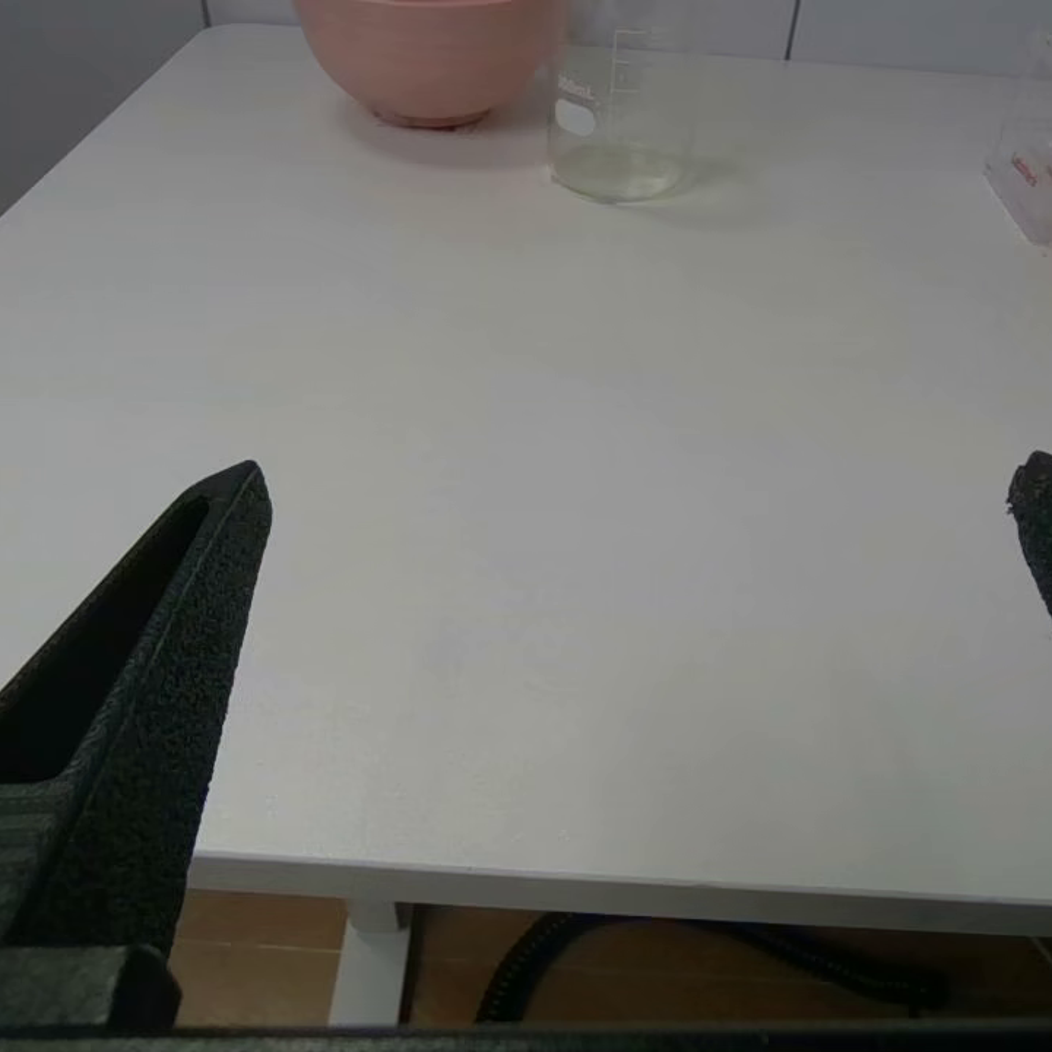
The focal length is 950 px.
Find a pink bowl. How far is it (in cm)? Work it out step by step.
Position in the image: (436, 60)
Opposite edges: (320, 64), (539, 64)
Apparent size = 539 − 320 = 219 px
Physical size ≈ 11.6 cm
Depth = focal length × physical size ÷ apparent size = 950 × 11.6 ÷ 219 = 50.3 cm
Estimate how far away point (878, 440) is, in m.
0.34
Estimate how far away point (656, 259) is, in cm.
43.0
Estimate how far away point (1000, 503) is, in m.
0.32
